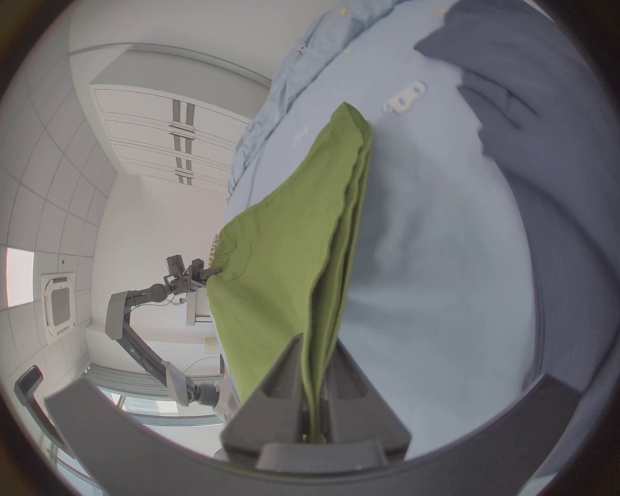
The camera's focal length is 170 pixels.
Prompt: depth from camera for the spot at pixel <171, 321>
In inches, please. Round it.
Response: 102 inches

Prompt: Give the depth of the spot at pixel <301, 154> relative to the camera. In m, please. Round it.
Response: 0.28 meters

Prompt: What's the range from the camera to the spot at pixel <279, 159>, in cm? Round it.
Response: 37 centimeters

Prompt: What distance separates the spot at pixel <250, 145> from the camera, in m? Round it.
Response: 0.68 meters

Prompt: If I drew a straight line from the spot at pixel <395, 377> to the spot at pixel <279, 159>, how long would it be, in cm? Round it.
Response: 44 centimeters

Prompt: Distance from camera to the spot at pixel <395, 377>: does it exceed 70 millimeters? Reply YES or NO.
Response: YES

